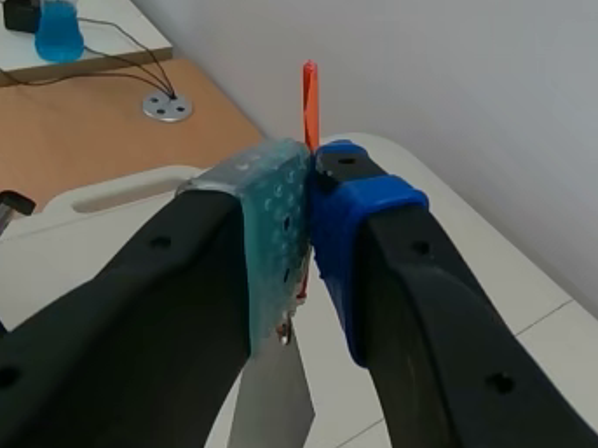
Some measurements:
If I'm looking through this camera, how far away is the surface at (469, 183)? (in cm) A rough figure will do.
~75 cm
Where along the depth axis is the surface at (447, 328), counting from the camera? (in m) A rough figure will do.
~0.07 m
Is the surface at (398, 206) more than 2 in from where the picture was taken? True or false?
True
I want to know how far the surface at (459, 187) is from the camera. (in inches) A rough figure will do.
~30 in
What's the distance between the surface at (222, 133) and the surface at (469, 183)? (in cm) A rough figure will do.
~42 cm
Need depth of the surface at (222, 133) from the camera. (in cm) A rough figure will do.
~103 cm
